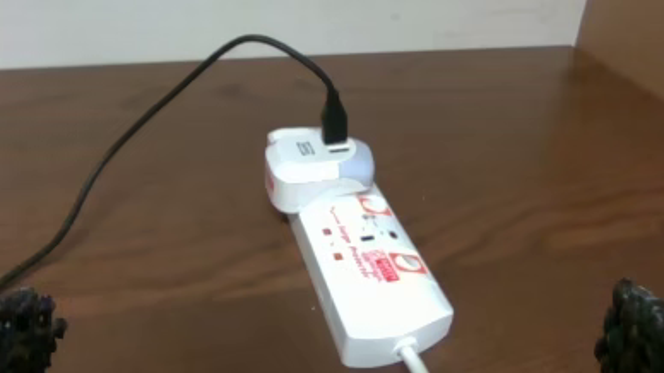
How far is point (630, 23) from where the picture was taken?
A. 63.4 cm
B. 133.0 cm
C. 585.5 cm
D. 279.0 cm
A
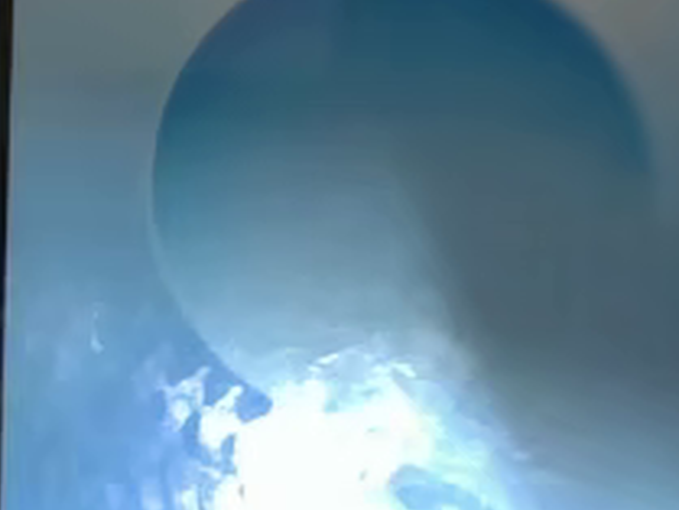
How far is point (170, 267) from where the picture was taken?
A. 5.9 cm
B. 10.0 cm
B
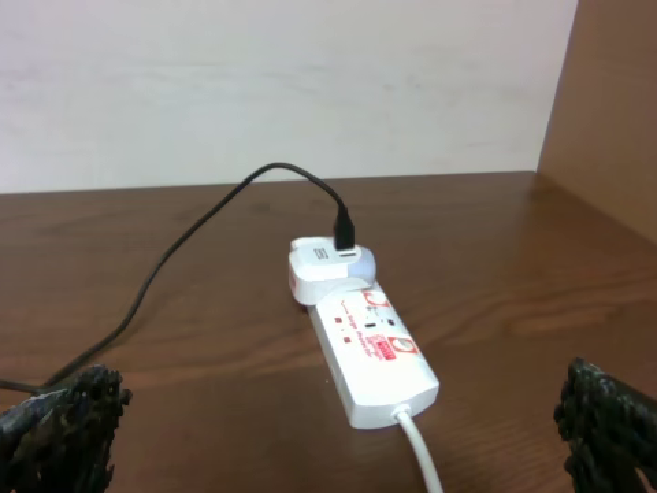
How far is point (345, 381) from where the picture was taken?
A. 57.9 cm
B. 119.8 cm
C. 247.8 cm
D. 28.0 cm
D
